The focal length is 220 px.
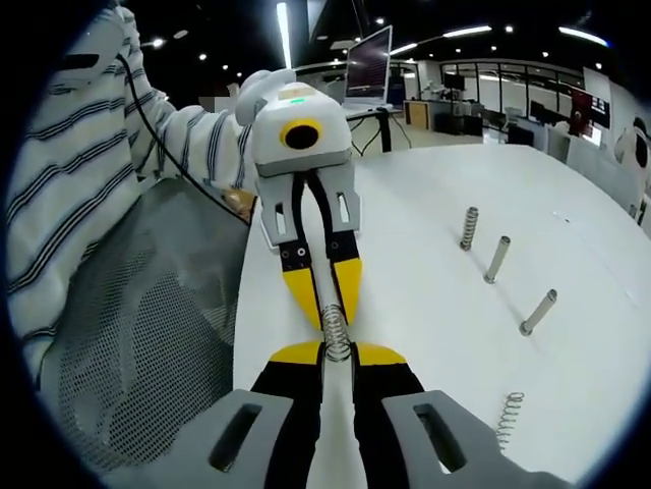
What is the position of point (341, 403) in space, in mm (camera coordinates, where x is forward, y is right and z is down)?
(142, 5, 125)

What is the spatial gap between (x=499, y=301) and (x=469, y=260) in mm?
69

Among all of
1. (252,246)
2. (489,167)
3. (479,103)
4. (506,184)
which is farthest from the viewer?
(479,103)

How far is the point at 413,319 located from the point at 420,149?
1.983 ft

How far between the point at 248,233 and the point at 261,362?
25.0 cm

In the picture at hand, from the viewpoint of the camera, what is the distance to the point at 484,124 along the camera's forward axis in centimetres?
363.1

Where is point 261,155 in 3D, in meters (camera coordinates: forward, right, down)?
(0.139, -0.053, -0.067)

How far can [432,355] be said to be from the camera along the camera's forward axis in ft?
0.520

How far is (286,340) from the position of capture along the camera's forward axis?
7.72 inches

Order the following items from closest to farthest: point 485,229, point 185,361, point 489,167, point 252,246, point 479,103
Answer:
point 185,361 < point 485,229 < point 252,246 < point 489,167 < point 479,103

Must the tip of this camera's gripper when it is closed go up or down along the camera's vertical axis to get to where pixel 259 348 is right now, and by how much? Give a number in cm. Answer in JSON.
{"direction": "down", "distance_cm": 3.9}

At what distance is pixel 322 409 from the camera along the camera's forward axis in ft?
0.459

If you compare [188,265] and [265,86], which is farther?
[188,265]

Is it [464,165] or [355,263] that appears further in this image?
[464,165]

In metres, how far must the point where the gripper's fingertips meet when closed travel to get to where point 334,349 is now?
0.006

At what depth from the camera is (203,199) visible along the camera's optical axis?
0.997 feet

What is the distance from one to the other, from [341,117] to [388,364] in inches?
5.70

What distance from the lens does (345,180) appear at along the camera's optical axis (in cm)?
17.1

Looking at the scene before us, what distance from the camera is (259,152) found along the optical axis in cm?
13.7

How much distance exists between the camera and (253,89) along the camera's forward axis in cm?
11.5

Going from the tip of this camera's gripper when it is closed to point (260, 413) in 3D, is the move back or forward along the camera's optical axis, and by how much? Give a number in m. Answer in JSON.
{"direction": "back", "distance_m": 0.078}

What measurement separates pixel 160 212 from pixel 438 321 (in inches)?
14.44

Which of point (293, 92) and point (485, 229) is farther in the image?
point (485, 229)

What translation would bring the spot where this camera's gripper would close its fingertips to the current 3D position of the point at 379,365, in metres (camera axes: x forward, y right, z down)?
(-0.045, 0.015, -0.012)

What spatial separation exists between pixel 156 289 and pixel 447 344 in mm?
305

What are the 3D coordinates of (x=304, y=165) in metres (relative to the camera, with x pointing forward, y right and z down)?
(0.162, -0.024, -0.067)

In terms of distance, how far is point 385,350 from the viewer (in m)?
0.095
